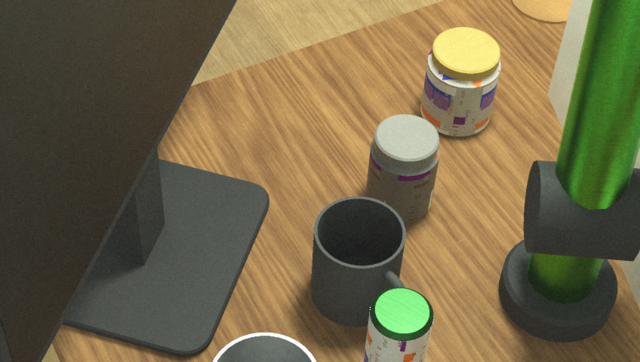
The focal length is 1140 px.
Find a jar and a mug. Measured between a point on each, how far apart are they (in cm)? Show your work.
Jar: pixel (404, 165), depth ≈ 110.5 cm
Mug: pixel (355, 243), depth ≈ 112.4 cm
Offset across the image ≈ 9.0 cm
Depth offset = 112.4 - 110.5 = 1.9 cm
Distance = √(offset across the image² + depth offset²) = √(9.0² + 1.9²) = 9.2 cm
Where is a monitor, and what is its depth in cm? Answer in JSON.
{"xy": [101, 155], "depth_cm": 89.7}
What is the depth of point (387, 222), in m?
1.079
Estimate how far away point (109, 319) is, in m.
1.072
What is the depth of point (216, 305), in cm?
108.6
